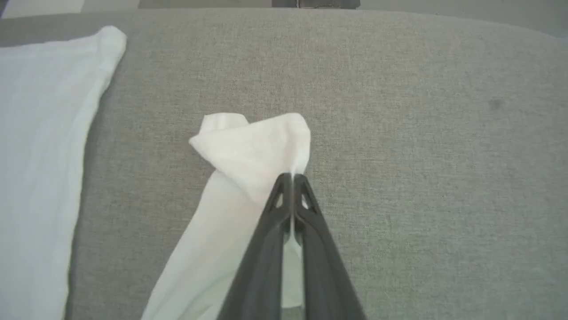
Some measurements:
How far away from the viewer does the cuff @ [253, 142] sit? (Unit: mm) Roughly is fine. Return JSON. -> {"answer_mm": 143}
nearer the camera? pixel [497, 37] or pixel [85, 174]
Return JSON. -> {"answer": "pixel [85, 174]"}
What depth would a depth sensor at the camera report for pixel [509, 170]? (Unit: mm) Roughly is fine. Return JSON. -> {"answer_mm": 159}
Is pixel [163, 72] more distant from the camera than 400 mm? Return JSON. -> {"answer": false}
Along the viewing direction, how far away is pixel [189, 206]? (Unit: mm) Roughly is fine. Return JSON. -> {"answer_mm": 143}
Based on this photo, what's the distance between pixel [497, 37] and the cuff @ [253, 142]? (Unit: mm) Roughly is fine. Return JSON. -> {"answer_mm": 251}
